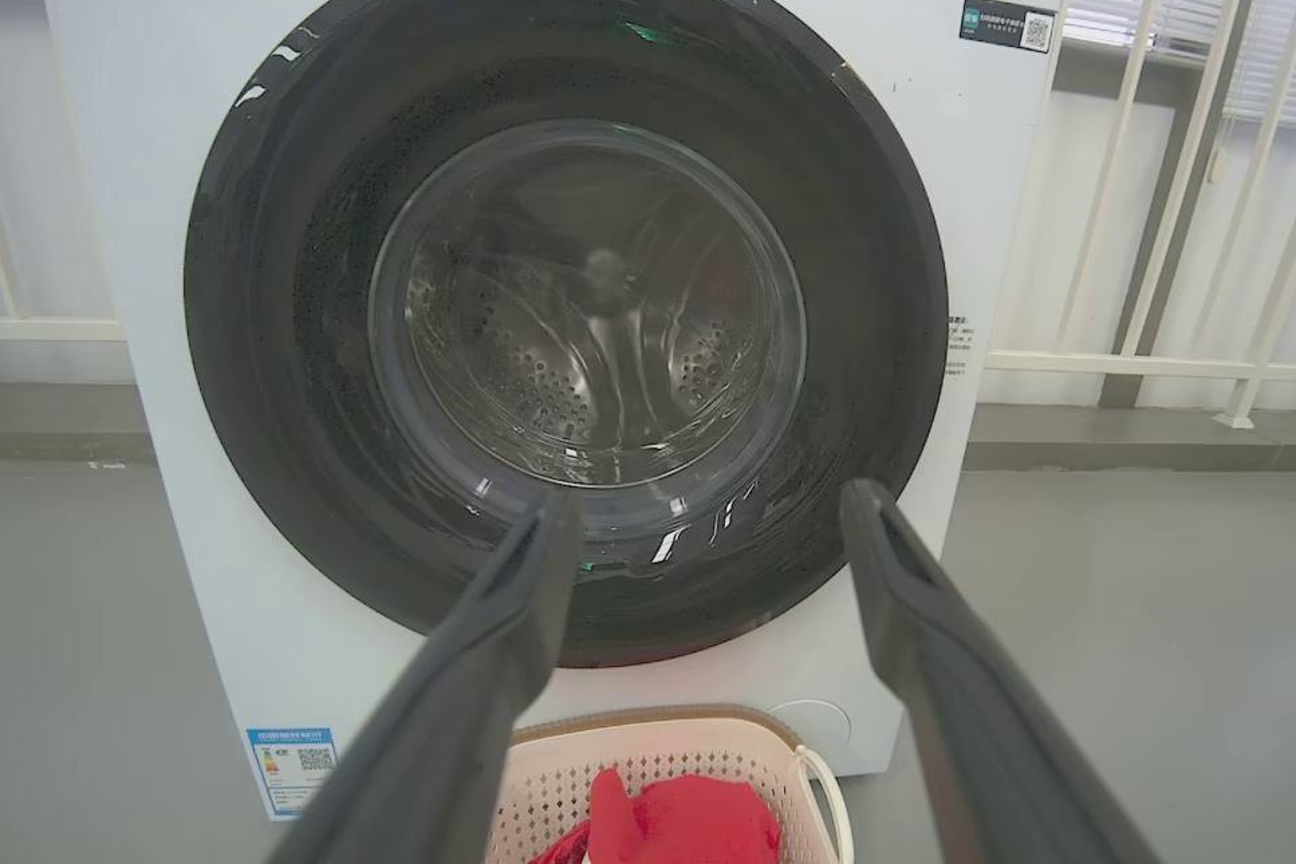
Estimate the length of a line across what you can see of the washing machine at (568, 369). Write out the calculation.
Actual size: about 58.4 cm
Opposite edges: (136, 369), (979, 369)
Size in the image = 979 - 136 = 843 px
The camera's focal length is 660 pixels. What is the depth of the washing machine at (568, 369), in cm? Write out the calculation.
Depth = focal length * actual size / size in the image = 660 * 58.4 / 843 = 45.7 cm
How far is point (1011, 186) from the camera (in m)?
0.46
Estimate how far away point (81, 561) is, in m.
0.94
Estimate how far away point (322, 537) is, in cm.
44.0
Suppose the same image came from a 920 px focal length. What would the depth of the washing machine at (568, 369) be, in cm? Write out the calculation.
Depth = focal length * actual size / size in the image = 920 * 58.4 / 843 = 63.7 cm
